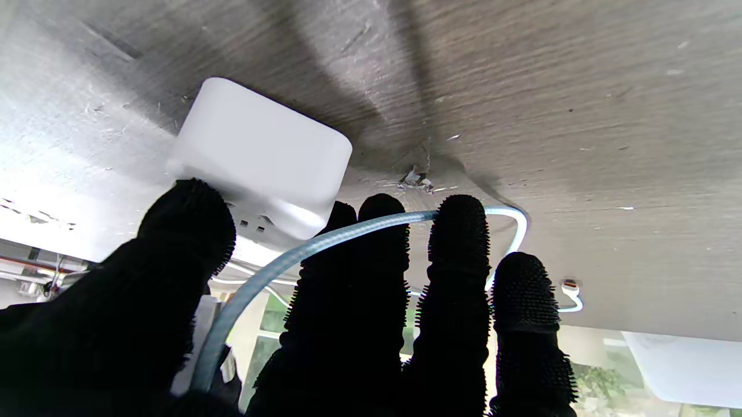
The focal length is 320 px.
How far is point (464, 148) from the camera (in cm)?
10.1
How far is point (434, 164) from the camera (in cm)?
11.4
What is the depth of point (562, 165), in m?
0.100
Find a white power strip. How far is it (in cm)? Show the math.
Location: (261, 153)
Edges: (180, 130), (333, 202)
Apparent size = √((333 - 180)² + (202 - 130)²) = 169 px
True size ≈ 4.4 cm
Distance from the camera = focal length · true size / apparent size = 320 · 4.4 / 169 = 8.3 cm
